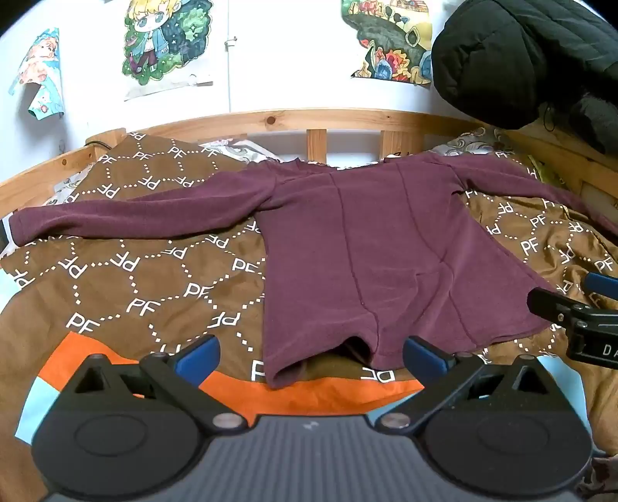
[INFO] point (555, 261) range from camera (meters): 0.310
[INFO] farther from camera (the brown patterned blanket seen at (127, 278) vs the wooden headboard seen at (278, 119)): wooden headboard
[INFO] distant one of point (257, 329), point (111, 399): point (257, 329)
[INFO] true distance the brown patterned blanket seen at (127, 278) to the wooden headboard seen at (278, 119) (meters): 0.496
